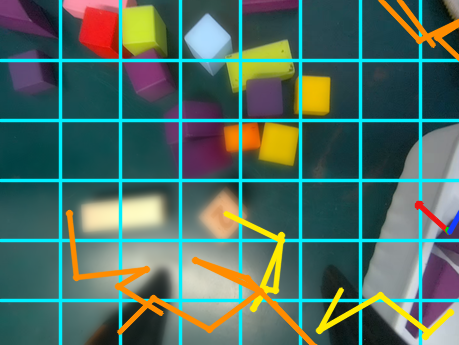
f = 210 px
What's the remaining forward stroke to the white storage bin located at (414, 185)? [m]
0.084
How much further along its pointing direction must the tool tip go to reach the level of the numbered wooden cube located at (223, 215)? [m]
0.078
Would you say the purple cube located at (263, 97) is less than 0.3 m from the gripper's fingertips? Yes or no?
Yes
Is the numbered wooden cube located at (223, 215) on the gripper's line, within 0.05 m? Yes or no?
Yes
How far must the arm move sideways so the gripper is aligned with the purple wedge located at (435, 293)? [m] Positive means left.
-0.154
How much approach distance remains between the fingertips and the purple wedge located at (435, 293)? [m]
0.046
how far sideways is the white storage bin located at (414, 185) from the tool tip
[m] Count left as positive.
-0.138
